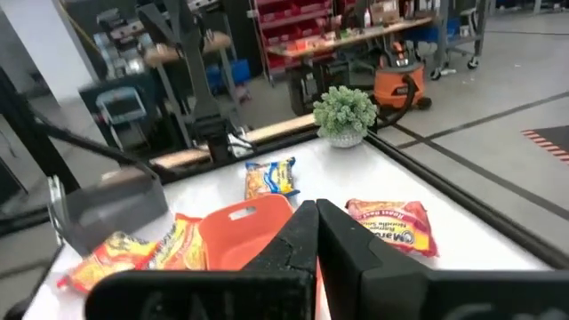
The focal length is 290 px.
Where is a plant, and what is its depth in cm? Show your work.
Pixel: (346, 113)
Edges: (324, 139), (362, 90)
Apparent size = sqrt((362 - 324)^2 + (139 - 90)^2) = 62 px
True size: about 13.8 cm
Distance from the camera = focal length * true size / apparent size = 290 * 13.8 / 62 = 64.5 cm
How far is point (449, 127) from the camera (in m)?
2.360
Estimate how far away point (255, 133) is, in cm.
86.4
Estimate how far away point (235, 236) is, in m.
0.473
